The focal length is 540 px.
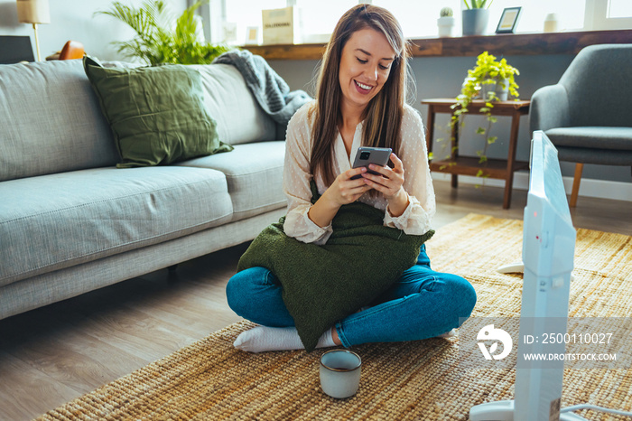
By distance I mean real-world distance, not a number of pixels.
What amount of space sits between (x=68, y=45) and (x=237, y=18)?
5.48ft

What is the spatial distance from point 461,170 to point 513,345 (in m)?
1.89

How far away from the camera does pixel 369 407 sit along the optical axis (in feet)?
3.83

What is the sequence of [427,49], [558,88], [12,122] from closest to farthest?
[12,122], [558,88], [427,49]

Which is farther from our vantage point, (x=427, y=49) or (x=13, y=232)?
(x=427, y=49)

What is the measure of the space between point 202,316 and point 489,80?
214 centimetres

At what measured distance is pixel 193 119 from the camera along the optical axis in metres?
2.20

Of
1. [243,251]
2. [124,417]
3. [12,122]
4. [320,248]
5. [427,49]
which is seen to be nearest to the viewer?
[124,417]

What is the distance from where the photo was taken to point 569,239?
0.79 meters

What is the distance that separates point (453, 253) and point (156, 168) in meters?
1.22

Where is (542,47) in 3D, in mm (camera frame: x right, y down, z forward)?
(1276, -919, 3057)

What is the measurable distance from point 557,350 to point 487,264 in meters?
1.25

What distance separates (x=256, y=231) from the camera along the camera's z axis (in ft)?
6.99

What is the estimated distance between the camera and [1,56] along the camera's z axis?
12.4 ft

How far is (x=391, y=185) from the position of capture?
1.24 meters

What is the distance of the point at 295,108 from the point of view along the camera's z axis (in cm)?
272

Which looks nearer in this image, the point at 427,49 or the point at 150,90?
the point at 150,90

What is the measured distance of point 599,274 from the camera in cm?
195

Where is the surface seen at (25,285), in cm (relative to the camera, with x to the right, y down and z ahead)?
(-75, 20, 141)

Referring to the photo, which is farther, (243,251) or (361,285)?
(243,251)

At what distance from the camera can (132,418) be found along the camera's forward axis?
1.15 m

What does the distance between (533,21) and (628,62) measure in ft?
2.48

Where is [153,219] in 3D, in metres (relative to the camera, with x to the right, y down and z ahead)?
(-0.50, 0.03, 1.68)
